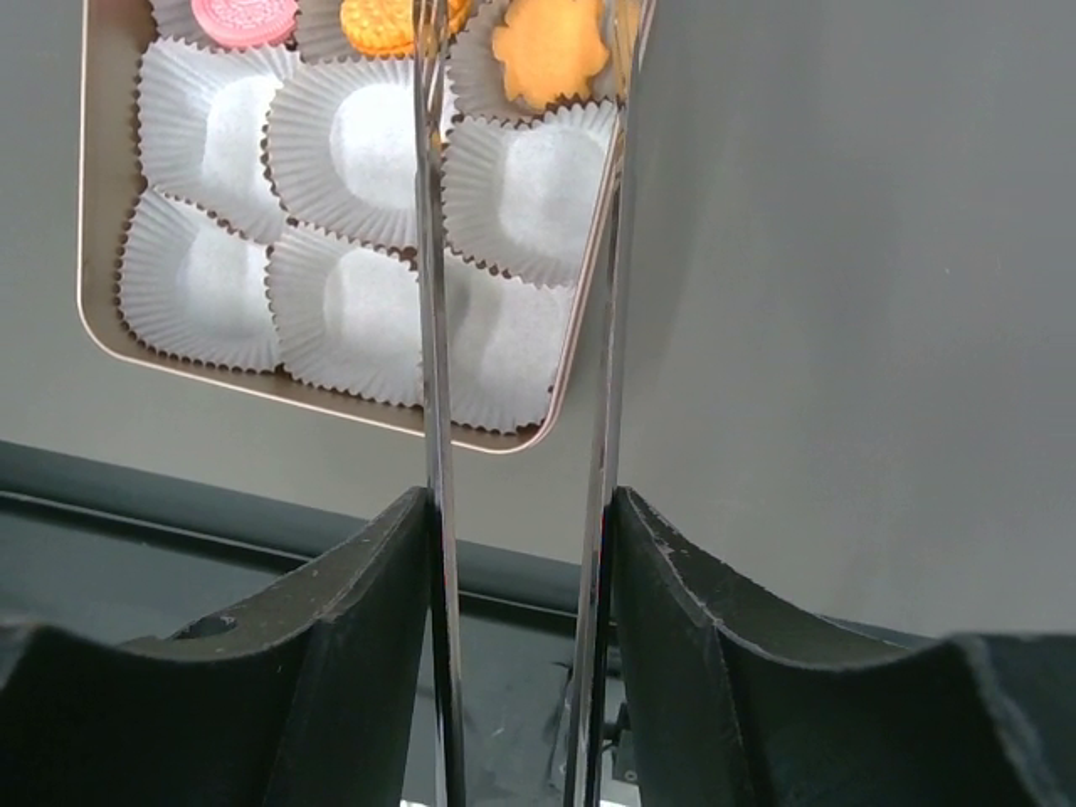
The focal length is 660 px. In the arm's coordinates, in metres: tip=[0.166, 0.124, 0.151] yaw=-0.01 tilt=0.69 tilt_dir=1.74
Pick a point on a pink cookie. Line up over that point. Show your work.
Pink cookie: pixel (237, 24)
Where the gripper would land: (560, 416)
Gap right in the image ≈ -0.124 m
Gap up in the image ≈ 0.141 m
Image right, in the arm's axes = (cos(yaw), sin(yaw)) = (cos(-0.01), sin(-0.01)) = (1.000, -0.010)
Image up, in the arm's axes = (-sin(yaw), cos(yaw)) = (0.010, 1.000)
Move = gap right × image right + gap up × image up = -0.124 × (1.000, -0.010) + 0.141 × (0.010, 1.000) = (-0.123, 0.142) m
New position = tip + move = (0.166, 0.124) + (-0.123, 0.142) = (0.043, 0.266) m
Length of the move = √((-0.123)² + 0.142²) = 0.188 m
Lined up before the move (within 0.02 m)? 0.188 ≥ 0.02, so no
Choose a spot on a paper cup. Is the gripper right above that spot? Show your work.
Paper cup: pixel (204, 100)
Where the gripper would land: (560, 416)
Gap right in the image ≈ -0.150 m
Gap up in the image ≈ 0.119 m
Image right, in the arm's axes = (cos(yaw), sin(yaw)) = (cos(-0.01), sin(-0.01)) = (1.000, -0.010)
Image up, in the arm's axes = (-sin(yaw), cos(yaw)) = (0.010, 1.000)
Move = gap right × image right + gap up × image up = -0.150 × (1.000, -0.010) + 0.119 × (0.010, 1.000) = (-0.149, 0.120) m
New position = tip + move = (0.166, 0.124) + (-0.149, 0.120) = (0.017, 0.244) m
Length of the move = √((-0.149)² + 0.120²) = 0.191 m
Lined up (within 0.02 m)? 0.191 ≥ 0.02, so no
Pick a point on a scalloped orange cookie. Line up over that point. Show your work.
Scalloped orange cookie: pixel (550, 49)
Where the gripper would land: (560, 416)
Gap right in the image ≈ -0.008 m
Gap up in the image ≈ 0.131 m
Image right, in the arm's axes = (cos(yaw), sin(yaw)) = (cos(-0.01), sin(-0.01)) = (1.000, -0.010)
Image up, in the arm's axes = (-sin(yaw), cos(yaw)) = (0.010, 1.000)
Move = gap right × image right + gap up × image up = -0.008 × (1.000, -0.010) + 0.131 × (0.010, 1.000) = (-0.007, 0.131) m
New position = tip + move = (0.166, 0.124) + (-0.007, 0.131) = (0.159, 0.255) m
Length of the move = √((-0.007)² + 0.131²) = 0.131 m
Lined up before the move (within 0.02 m)? 0.131 ≥ 0.02, so no
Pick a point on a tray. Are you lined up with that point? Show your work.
Tray: pixel (110, 54)
Where the gripper would land: (560, 416)
Gap right in the image ≈ -0.162 m
Gap up in the image ≈ 0.125 m
Image right, in the arm's axes = (cos(yaw), sin(yaw)) = (cos(-0.01), sin(-0.01)) = (1.000, -0.010)
Image up, in the arm's axes = (-sin(yaw), cos(yaw)) = (0.010, 1.000)
Move = gap right × image right + gap up × image up = -0.162 × (1.000, -0.010) + 0.125 × (0.010, 1.000) = (-0.161, 0.127) m
New position = tip + move = (0.166, 0.124) + (-0.161, 0.127) = (0.005, 0.251) m
Length of the move = √((-0.161)² + 0.127²) = 0.205 m
Lined up (within 0.02 m)? 0.205 ≥ 0.02, so no
